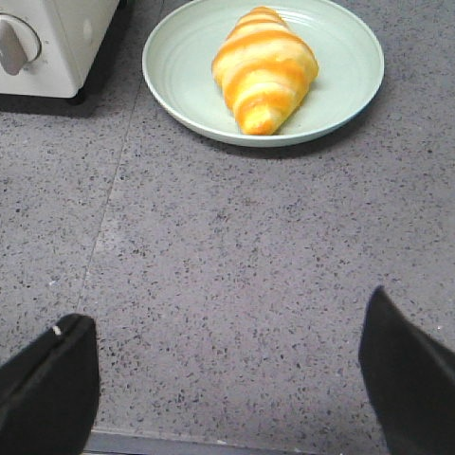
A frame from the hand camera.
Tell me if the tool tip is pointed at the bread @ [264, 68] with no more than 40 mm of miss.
No.

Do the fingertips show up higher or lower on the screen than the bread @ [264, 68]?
Lower.

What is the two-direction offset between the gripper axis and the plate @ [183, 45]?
Left by 3.6 cm, up by 6.7 cm.

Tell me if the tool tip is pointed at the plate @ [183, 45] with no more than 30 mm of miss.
No.

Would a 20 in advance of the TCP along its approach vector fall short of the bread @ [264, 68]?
No.

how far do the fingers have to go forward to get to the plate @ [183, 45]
34.9 cm.

